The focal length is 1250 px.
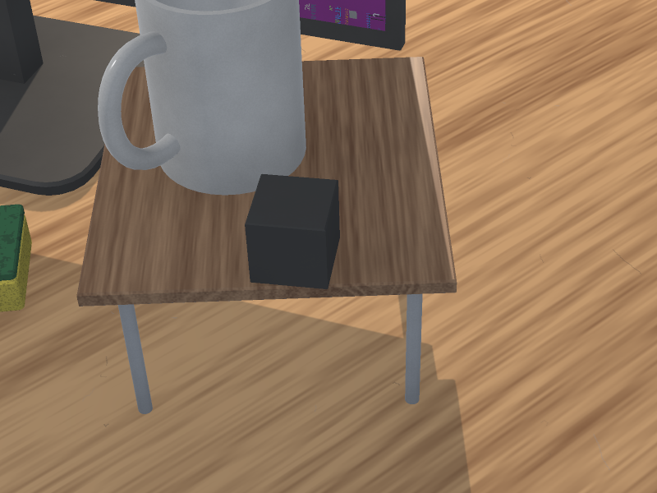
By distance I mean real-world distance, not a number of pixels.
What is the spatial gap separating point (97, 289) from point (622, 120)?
38.5 cm

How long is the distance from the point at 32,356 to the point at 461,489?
0.756ft

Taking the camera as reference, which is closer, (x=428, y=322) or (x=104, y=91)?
(x=104, y=91)

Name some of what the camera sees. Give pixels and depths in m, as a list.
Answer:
- cube (293, 231): 0.513 m

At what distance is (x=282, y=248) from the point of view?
52.1 centimetres

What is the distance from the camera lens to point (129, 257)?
0.552 meters

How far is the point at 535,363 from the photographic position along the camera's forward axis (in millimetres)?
626

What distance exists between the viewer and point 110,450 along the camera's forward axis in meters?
0.592

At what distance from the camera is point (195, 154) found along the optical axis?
22.46 inches

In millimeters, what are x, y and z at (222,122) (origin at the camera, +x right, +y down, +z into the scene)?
(-47, -55, 556)

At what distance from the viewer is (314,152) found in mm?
606

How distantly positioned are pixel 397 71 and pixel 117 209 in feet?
0.567

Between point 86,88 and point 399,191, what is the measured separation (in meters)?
0.301

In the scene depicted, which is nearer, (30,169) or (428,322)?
(428,322)

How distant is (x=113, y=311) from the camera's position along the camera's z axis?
2.176 ft

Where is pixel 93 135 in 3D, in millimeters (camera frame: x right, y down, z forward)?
(-144, -68, 765)

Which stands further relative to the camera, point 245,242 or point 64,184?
point 64,184

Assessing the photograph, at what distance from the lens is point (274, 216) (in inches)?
20.38
